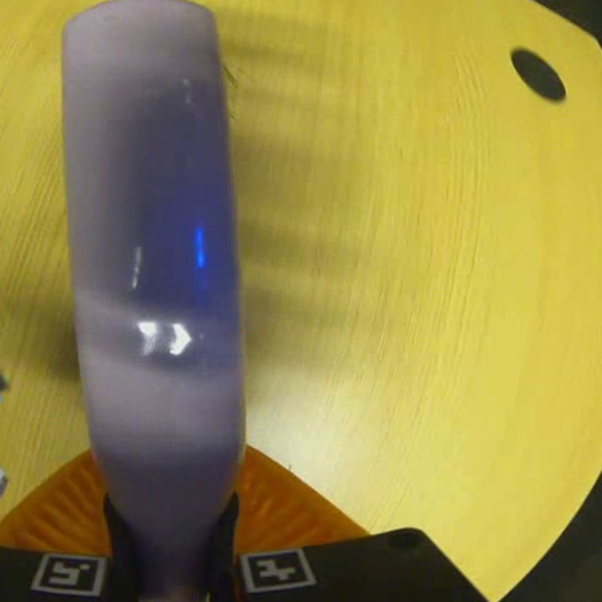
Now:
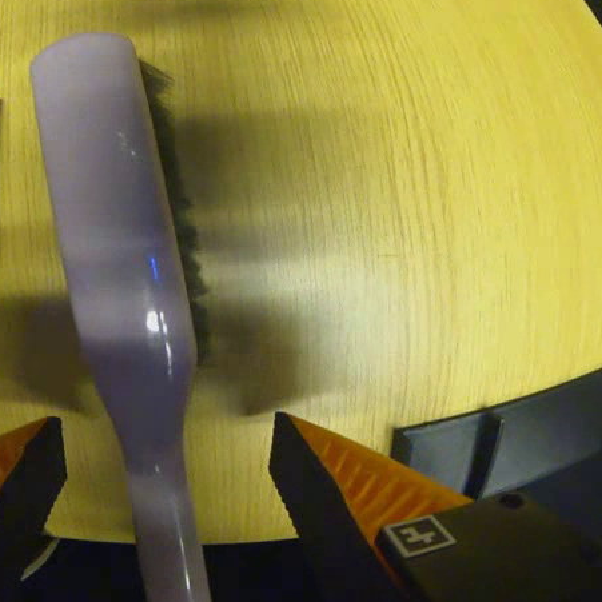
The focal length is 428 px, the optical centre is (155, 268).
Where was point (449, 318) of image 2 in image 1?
hidden
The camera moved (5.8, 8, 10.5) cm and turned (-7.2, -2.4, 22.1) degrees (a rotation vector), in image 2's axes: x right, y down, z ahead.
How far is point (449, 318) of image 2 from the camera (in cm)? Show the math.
Match in image 1: hidden, so can't triangulate
Estimated depth ≈ 14.7 cm
